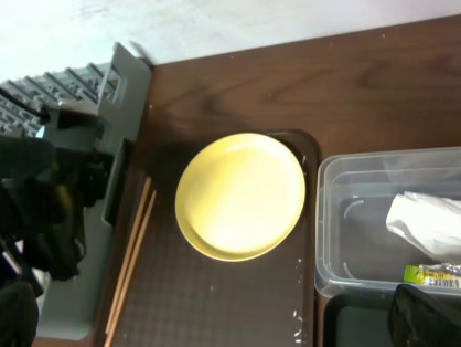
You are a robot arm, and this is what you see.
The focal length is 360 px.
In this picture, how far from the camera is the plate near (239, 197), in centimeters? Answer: 50.7 cm
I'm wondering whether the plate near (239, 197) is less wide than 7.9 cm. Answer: No
